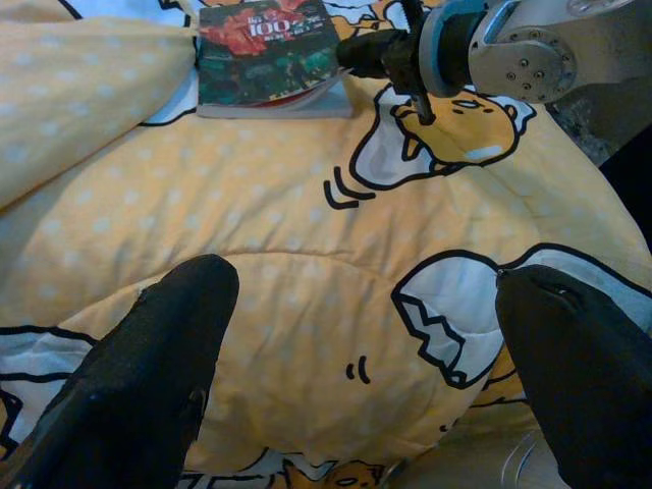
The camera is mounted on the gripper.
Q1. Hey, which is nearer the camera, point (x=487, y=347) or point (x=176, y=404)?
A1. point (x=176, y=404)

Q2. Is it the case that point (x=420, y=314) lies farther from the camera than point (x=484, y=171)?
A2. no

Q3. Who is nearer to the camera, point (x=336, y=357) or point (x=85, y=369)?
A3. point (x=85, y=369)

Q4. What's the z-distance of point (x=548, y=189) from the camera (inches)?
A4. 15.3 inches

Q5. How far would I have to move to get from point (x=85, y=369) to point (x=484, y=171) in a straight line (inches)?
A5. 14.8 inches

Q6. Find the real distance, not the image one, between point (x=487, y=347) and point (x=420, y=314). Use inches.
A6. 2.8 inches

